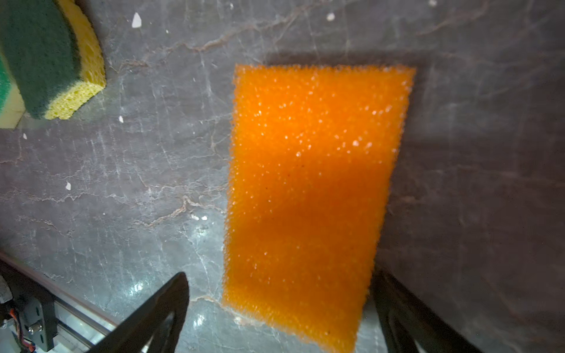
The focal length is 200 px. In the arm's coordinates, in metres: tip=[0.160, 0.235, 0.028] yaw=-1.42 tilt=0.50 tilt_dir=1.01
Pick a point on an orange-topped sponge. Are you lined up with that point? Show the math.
Orange-topped sponge: at (318, 120)
Where the gripper would land: (280, 286)
Gap right in the picture ~ 0.016 m
Gap up in the picture ~ 0.072 m
Picture right, in the arm's axes = (cos(yaw), sin(yaw)) = (cos(-1.42), sin(-1.42)) = (0.150, -0.989)
Picture up, in the arm's axes = (-sin(yaw), cos(yaw)) = (0.989, 0.150)
Move = gap right * picture right + gap up * picture up = 0.016 * (0.150, -0.989) + 0.072 * (0.989, 0.150) = (0.074, -0.005) m
Target = tip + move = (0.160, 0.235) + (0.074, -0.005) = (0.234, 0.230) m
Distance to move = sqrt(0.074**2 + (-0.005)**2) = 0.074 m
Lined up (within 0.02 m)? 0.074 >= 0.02, so no
